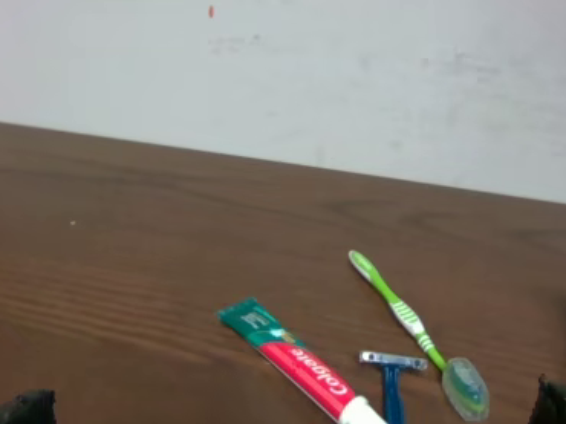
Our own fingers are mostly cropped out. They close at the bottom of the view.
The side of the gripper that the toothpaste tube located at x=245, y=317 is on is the left.
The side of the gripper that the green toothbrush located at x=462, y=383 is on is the right.
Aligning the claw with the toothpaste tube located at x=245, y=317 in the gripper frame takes 1.1 inches to the left and 5.3 inches down.
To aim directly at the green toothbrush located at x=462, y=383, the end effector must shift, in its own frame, down.
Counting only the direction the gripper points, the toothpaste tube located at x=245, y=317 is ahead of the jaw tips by 8.7 inches.
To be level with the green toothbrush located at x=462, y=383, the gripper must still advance 6.7 inches.
